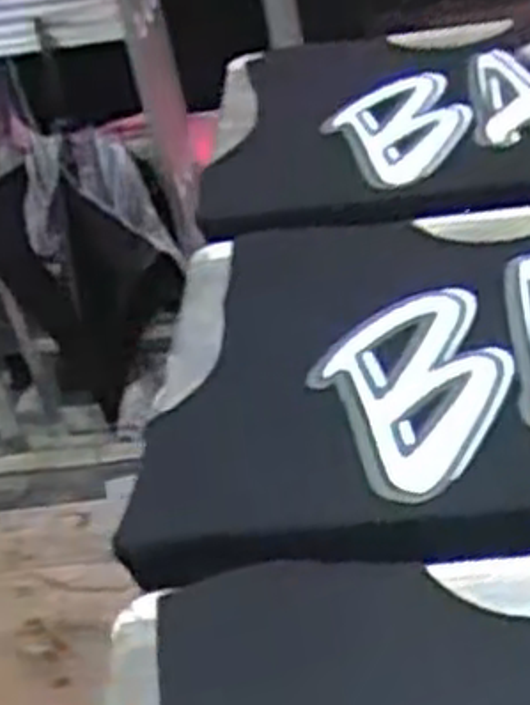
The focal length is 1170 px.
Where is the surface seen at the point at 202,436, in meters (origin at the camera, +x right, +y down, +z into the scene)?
(-0.048, 0.066, 0.917)

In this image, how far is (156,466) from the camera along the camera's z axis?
90.7 cm

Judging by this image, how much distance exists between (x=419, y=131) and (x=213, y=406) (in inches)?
19.50

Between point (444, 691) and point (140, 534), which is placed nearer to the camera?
point (444, 691)

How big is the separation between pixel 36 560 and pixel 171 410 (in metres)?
1.21

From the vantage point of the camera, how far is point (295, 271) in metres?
1.10

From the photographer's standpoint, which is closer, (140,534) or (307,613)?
(307,613)

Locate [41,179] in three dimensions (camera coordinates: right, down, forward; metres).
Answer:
(-0.366, -0.281, 2.018)

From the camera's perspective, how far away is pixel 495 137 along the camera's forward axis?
125.6 cm

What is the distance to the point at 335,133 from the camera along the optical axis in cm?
133.9

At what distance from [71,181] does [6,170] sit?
0.11 m

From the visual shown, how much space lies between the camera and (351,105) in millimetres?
1356

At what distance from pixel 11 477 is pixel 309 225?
132.8 centimetres

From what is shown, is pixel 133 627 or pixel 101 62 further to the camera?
pixel 101 62

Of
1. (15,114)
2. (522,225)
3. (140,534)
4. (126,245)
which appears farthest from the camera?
(15,114)

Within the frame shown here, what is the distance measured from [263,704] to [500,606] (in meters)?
0.16

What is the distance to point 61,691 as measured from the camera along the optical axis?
1.86 metres

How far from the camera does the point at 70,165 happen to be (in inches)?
79.84

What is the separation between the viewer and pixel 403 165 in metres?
1.25

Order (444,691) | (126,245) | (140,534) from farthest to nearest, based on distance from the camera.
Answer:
(126,245) → (140,534) → (444,691)

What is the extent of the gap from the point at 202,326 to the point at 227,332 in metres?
0.02

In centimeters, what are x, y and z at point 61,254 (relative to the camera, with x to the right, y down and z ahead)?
(-32.8, -15.6, 196.2)

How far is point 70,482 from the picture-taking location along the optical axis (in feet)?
7.39
